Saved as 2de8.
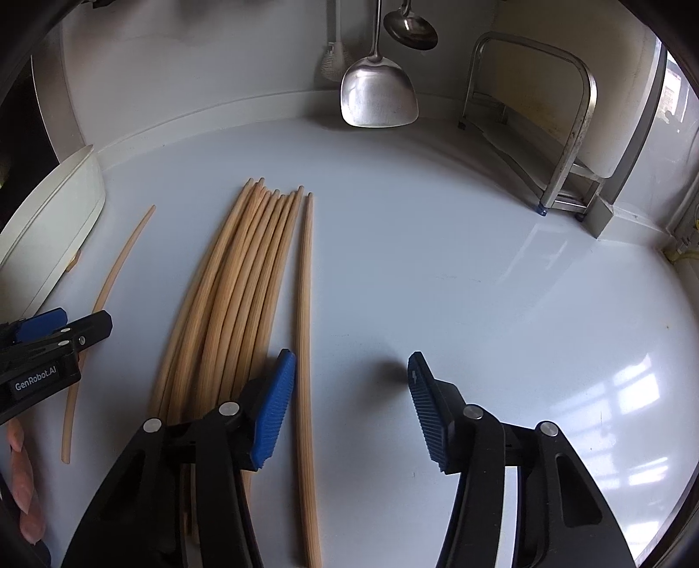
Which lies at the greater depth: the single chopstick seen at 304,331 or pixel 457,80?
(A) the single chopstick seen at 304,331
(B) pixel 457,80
(B)
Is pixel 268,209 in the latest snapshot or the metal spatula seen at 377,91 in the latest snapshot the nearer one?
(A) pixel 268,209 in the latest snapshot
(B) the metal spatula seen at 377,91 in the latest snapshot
(A)
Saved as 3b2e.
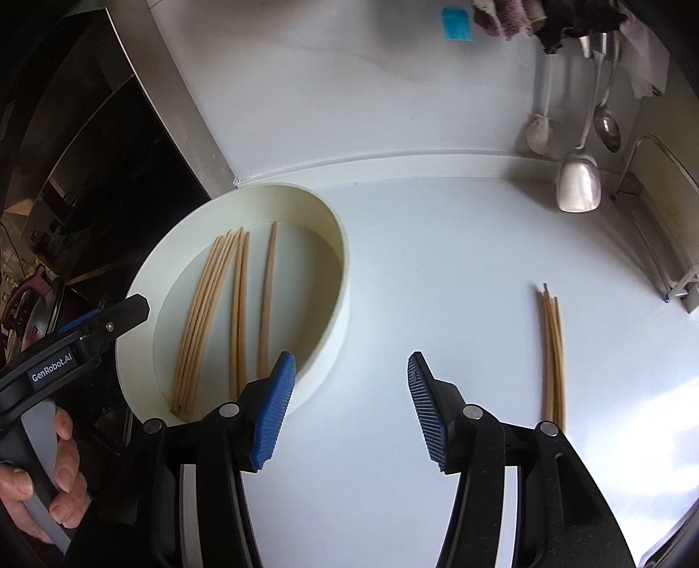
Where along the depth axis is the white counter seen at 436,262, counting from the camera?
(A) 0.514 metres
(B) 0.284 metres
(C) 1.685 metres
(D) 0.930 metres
(B)
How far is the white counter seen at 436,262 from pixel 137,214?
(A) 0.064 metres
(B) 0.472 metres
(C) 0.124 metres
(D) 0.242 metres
(B)
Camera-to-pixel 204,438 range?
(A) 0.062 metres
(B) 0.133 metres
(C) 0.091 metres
(A)
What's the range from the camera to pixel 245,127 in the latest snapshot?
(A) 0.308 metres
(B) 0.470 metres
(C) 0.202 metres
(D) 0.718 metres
(A)
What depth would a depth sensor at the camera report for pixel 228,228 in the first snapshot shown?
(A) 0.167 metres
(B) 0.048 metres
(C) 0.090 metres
(A)
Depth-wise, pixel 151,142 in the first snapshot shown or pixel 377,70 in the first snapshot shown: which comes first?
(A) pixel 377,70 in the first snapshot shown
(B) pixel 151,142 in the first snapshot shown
(A)
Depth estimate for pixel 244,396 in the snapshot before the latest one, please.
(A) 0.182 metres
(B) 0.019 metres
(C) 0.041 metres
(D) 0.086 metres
(D)
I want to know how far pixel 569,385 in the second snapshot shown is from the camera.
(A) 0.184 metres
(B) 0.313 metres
(A)
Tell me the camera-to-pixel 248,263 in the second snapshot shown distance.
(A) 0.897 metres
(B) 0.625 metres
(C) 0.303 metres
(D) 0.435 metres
(C)
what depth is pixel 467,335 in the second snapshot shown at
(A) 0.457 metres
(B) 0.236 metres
(B)
